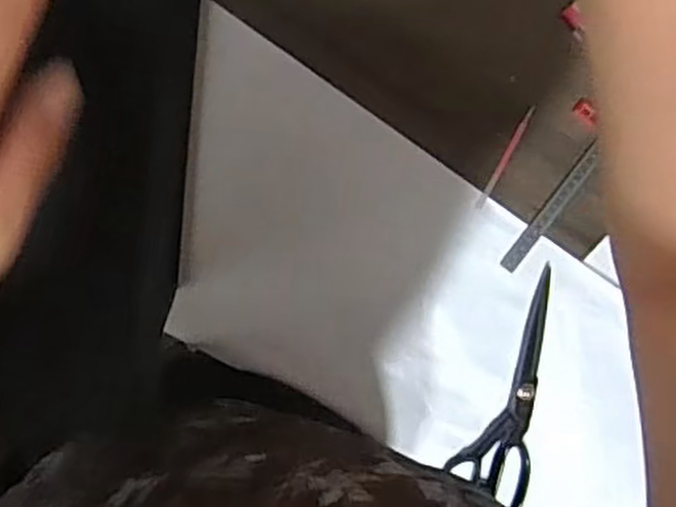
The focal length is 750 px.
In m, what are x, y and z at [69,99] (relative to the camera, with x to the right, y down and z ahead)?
(-0.101, -0.058, 0.277)

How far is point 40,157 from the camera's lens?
0.272 m

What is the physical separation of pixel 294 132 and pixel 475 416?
0.316m

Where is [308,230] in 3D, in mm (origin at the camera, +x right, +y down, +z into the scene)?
(-27, -21, 696)

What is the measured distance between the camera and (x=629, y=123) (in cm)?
34.5

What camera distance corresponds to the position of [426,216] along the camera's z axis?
70.1cm

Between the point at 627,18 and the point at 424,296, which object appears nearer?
the point at 627,18

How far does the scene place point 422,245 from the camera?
707 mm

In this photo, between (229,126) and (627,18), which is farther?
(229,126)

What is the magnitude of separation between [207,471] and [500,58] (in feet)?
1.666

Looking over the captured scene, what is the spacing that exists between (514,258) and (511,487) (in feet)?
0.709

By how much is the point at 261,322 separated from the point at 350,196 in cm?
14.1

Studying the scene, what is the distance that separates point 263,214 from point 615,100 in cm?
39.7

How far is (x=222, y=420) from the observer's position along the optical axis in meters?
0.402

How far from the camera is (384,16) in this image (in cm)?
71.9

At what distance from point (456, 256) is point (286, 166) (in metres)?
0.182

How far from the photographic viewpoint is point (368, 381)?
71.2 cm

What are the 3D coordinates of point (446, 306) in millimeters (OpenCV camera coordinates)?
(101, 49, 723)

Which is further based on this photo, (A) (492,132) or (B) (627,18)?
(A) (492,132)

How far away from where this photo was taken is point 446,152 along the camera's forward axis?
719mm

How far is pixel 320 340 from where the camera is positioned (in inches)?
27.71
